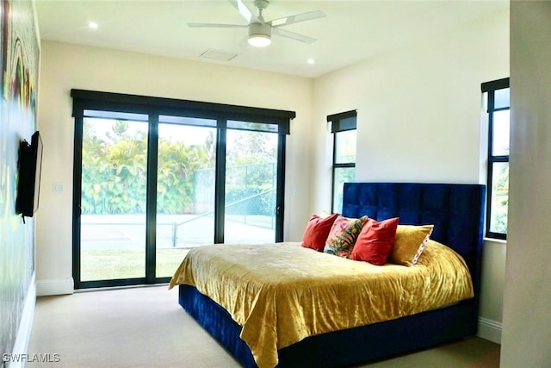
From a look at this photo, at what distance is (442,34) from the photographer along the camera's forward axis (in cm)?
403

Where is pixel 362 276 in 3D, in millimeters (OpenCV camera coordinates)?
(665, 701, 3006)

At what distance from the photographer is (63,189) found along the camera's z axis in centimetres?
462

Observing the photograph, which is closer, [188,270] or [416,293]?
[416,293]

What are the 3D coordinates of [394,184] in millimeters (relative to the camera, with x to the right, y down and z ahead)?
(1317, 10, 4367)

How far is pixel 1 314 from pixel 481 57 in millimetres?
4064

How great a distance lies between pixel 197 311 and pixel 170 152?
7.48 ft

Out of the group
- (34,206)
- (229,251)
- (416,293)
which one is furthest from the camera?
(229,251)

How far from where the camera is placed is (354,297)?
2.88 meters

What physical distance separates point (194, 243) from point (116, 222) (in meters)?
1.04

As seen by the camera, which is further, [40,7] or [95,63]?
[95,63]

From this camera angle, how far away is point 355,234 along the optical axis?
384 cm

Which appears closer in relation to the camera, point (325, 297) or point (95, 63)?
point (325, 297)

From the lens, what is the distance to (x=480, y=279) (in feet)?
11.8

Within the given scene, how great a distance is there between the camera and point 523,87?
48.1 inches

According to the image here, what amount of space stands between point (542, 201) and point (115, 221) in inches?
185

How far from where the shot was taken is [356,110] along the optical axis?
5191 mm

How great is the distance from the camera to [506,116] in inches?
140

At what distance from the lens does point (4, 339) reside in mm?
1843

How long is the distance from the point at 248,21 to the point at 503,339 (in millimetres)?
3278

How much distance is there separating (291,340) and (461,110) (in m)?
2.75

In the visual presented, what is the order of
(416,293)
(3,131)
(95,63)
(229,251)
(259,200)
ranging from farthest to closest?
(259,200)
(95,63)
(229,251)
(416,293)
(3,131)

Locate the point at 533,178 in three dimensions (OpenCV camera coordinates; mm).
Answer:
(788, -16, 1208)
